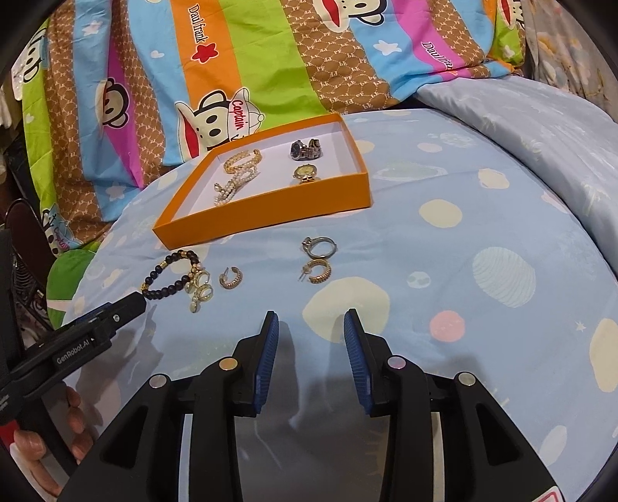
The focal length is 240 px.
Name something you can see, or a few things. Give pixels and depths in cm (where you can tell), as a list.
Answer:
- paler blue blanket (522, 116)
- gold hoop (231, 279)
- dark bead bracelet (170, 276)
- silver ring (320, 246)
- orange tray (263, 214): 19.3 cm

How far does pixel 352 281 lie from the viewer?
0.146 m

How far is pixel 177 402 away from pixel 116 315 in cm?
11.8

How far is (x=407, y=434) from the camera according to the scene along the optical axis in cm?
4.6

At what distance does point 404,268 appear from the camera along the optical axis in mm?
142

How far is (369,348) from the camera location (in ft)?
0.282

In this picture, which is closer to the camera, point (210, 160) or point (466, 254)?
point (466, 254)

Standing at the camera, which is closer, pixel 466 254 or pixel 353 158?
pixel 466 254

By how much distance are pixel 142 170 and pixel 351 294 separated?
674mm

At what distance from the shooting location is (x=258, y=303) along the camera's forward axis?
154mm

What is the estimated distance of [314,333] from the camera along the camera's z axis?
5.12 inches

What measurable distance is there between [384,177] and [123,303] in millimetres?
252

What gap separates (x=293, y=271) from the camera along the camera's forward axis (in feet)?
0.539

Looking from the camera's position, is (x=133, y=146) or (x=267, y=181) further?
(x=133, y=146)

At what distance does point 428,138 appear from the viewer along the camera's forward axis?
0.834 feet

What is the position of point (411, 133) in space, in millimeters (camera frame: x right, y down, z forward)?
(137, -170, 271)

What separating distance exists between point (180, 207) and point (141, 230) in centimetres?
11.0

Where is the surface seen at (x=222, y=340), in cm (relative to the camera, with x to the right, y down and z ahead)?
(-5.7, 5.2, 14.2)
